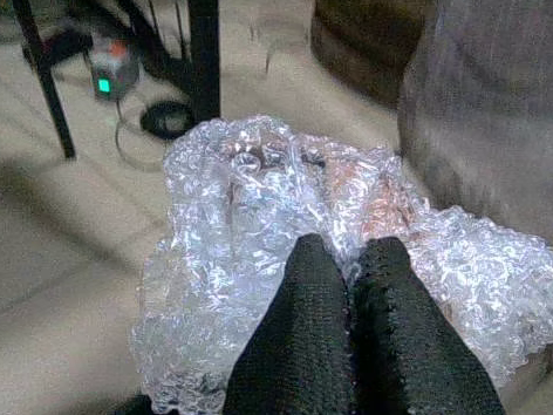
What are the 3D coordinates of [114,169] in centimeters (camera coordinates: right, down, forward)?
(-37.4, -8.8, 112.8)

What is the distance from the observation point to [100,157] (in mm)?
1154

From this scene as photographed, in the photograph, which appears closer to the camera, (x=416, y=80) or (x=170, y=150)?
(x=170, y=150)

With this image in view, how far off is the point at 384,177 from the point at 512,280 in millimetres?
41

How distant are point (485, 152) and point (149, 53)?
0.47m

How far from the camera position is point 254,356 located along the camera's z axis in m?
0.07

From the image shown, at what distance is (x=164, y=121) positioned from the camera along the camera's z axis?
4.098 feet

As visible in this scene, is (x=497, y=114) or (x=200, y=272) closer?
(x=200, y=272)

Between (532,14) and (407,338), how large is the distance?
0.76 metres

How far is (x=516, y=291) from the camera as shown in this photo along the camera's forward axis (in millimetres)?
111

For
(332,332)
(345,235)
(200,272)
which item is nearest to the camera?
(332,332)

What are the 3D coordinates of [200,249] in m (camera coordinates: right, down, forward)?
(-0.019, 0.011, 0.123)

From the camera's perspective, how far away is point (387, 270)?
0.262 feet

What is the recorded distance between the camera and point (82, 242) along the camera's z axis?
3.185 ft

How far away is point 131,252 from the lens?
961 mm

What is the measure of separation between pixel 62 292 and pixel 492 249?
2.974 ft

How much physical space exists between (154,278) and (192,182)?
1.08 inches

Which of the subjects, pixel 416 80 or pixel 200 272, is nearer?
pixel 200 272

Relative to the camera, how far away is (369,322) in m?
0.07

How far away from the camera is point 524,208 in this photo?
1.855 ft

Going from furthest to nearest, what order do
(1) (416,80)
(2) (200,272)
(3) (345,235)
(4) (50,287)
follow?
(4) (50,287), (1) (416,80), (2) (200,272), (3) (345,235)

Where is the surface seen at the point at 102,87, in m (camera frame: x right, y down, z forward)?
(-0.459, -0.318, 1.298)

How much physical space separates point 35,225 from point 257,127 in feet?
3.24
